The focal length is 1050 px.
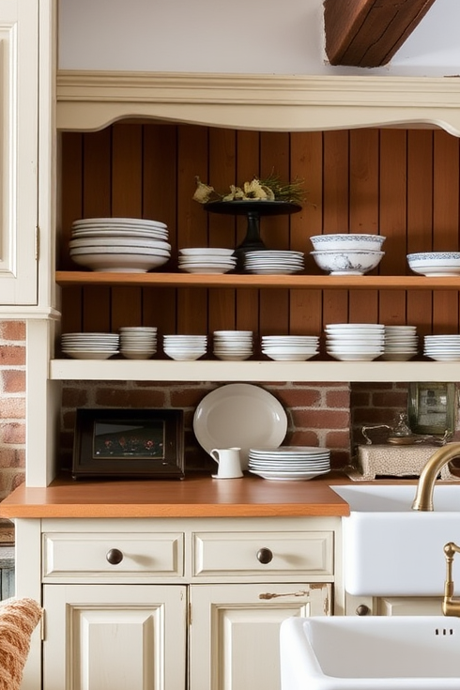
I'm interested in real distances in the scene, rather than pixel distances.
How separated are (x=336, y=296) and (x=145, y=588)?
3.88 feet

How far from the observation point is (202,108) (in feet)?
10.0

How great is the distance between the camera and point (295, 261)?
3103 mm

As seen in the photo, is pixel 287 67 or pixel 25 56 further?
pixel 287 67

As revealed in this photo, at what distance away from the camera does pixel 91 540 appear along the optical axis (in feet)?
8.70

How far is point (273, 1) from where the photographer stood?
339 cm

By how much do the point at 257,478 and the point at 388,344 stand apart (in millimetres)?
570

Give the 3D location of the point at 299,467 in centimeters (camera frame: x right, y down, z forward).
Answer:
(20, 36, 304)

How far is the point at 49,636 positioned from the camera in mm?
2639

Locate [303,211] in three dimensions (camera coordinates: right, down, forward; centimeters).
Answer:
(23, -42, 335)

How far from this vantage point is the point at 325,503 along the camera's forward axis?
2666mm

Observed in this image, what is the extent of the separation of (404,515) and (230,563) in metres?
0.46

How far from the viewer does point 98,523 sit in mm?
2651

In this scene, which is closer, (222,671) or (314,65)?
(222,671)

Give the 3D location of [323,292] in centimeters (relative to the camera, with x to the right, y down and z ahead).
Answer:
(30, -17, 335)

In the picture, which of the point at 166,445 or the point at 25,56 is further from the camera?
the point at 166,445

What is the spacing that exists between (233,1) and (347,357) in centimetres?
121

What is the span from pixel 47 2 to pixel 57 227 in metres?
0.82

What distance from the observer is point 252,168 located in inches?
132

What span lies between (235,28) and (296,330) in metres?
0.98

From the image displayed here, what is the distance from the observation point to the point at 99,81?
300cm
